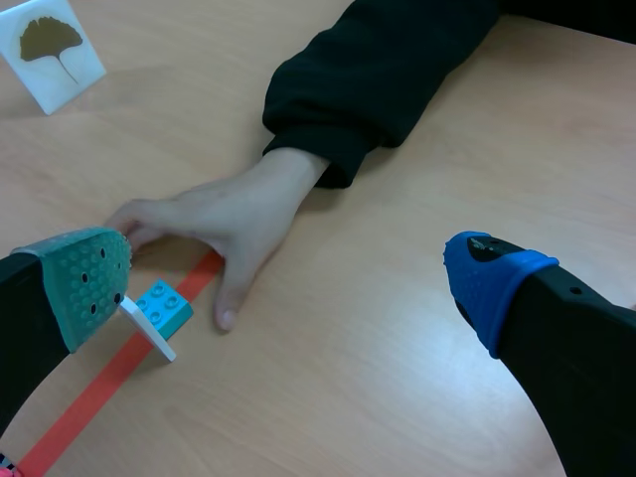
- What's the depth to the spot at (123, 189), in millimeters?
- 383 millimeters
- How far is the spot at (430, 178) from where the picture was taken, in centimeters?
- 38.3 centimeters
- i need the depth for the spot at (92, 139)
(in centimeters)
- 42.1 centimeters
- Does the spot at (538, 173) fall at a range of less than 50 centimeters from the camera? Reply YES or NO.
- YES
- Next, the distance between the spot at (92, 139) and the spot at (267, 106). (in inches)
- 8.5 inches
